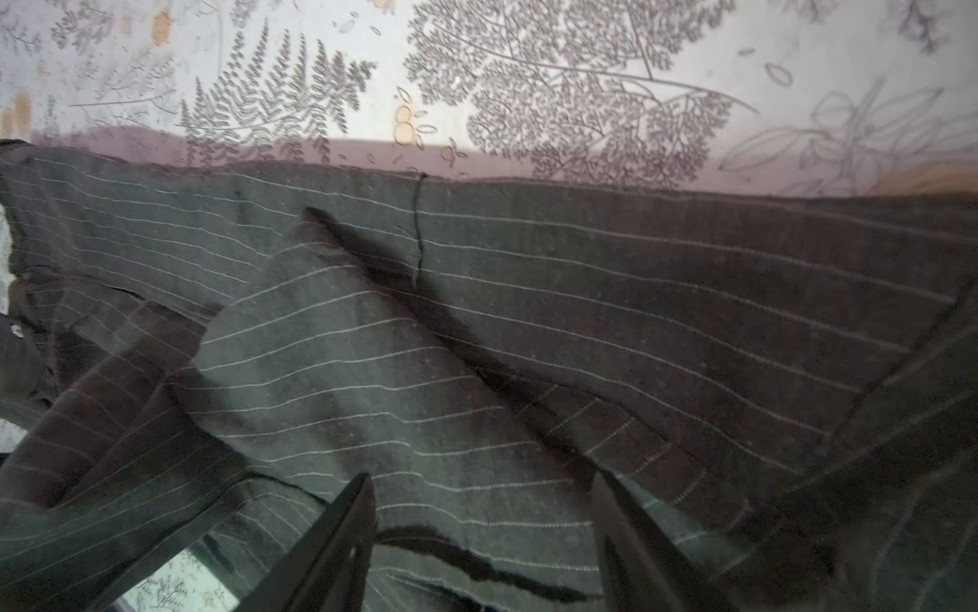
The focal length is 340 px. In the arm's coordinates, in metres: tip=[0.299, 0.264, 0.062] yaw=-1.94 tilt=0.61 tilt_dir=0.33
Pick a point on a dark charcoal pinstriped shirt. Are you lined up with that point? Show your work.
Dark charcoal pinstriped shirt: pixel (287, 328)
Spot straight below the gripper: (505, 461)
Offset right in the picture ~ -0.093 m
Offset up in the picture ~ 0.038 m
Picture right, in the arm's axes = (cos(yaw), sin(yaw)) = (cos(-1.94), sin(-1.94)) = (-0.361, -0.933)
Picture up, in the arm's axes = (-sin(yaw), cos(yaw)) = (0.933, -0.361)
Move = offset right * picture right + offset up * picture up = -0.093 * (-0.361, -0.933) + 0.038 * (0.933, -0.361) = (0.069, 0.073) m
New position = tip + move = (0.299, 0.264) + (0.069, 0.073) = (0.368, 0.337) m
Distance to move = sqrt(0.069**2 + 0.073**2) = 0.100 m
Lined up (within 0.02 m)? 0.100 >= 0.02, so no
